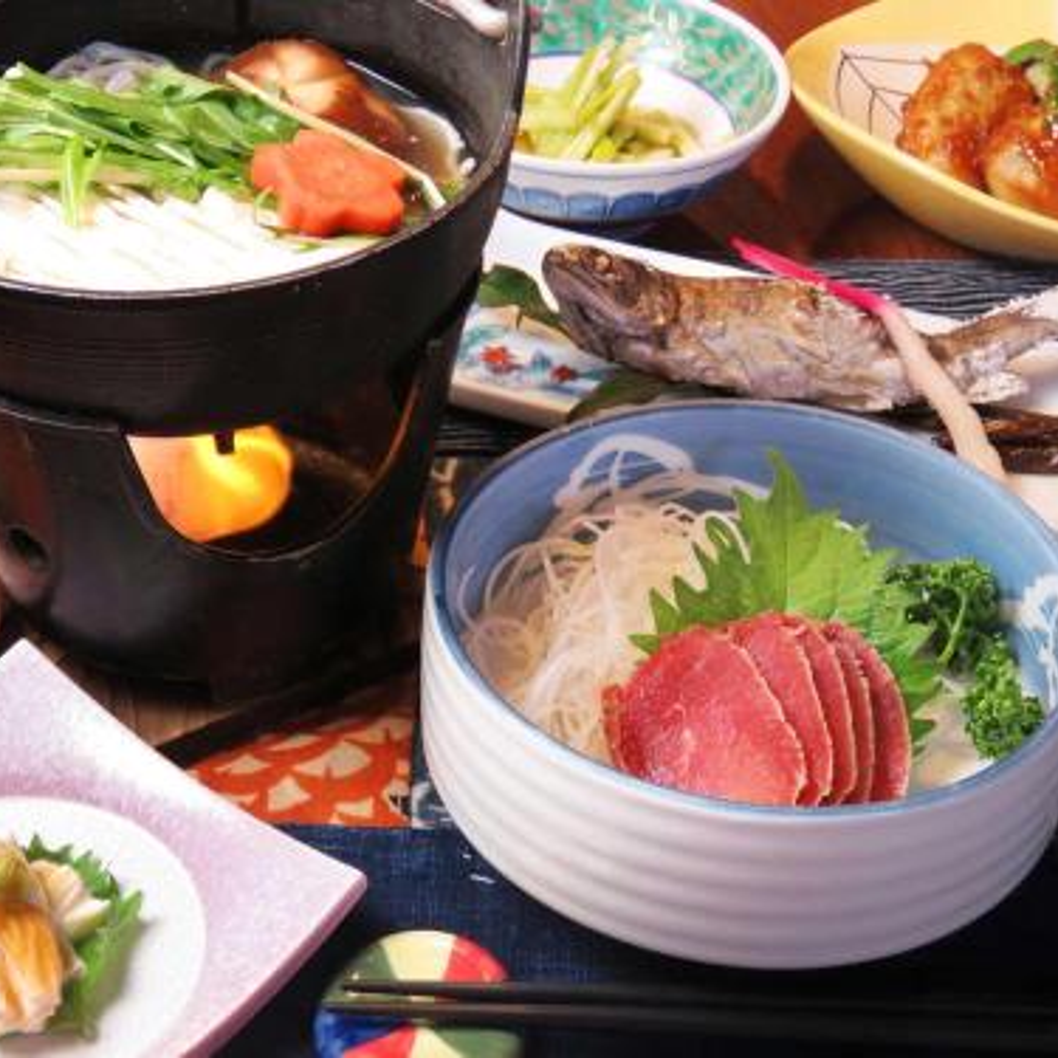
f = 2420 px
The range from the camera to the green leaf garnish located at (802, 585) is 53.9 centimeters.
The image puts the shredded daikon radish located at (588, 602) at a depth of 56.1 centimeters.
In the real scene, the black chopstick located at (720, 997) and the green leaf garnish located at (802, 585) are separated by 9.8 centimeters, point to point.
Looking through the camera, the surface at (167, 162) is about 54.5 centimeters away.
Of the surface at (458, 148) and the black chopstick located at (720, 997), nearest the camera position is the black chopstick located at (720, 997).
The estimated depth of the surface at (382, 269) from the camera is 49.7 centimeters.
